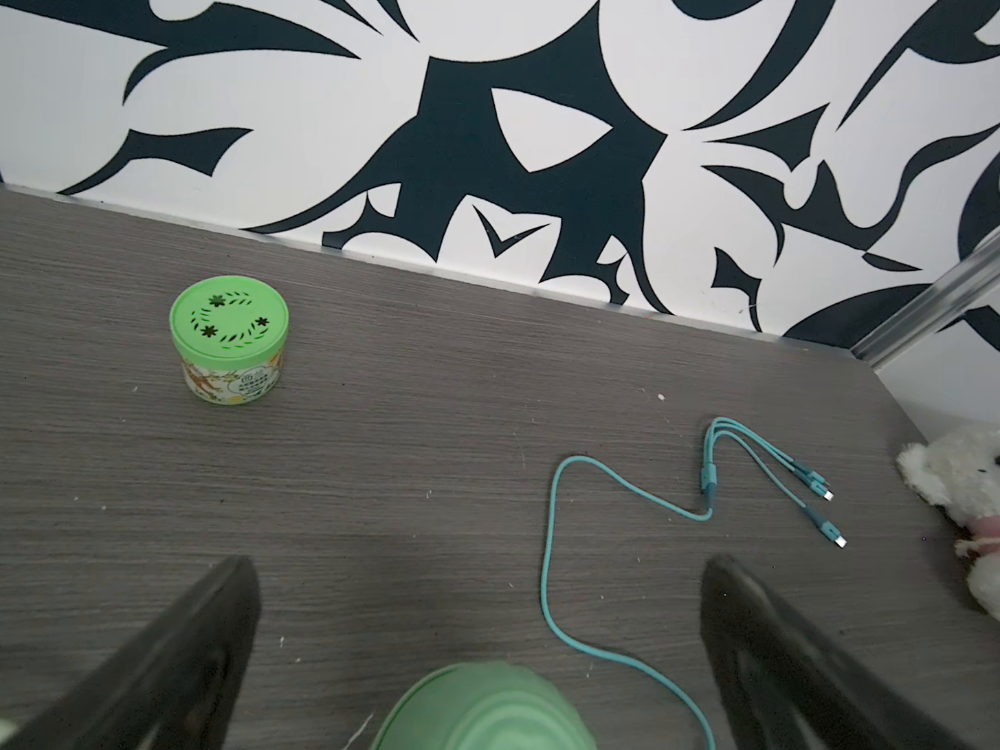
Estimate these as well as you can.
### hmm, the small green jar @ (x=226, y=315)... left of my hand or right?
left

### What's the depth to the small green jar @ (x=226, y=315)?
0.295 metres

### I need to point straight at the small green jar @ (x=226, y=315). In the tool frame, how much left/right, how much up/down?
left: 0.156 metres, down: 0.042 metres

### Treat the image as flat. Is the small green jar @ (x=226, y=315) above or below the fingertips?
above

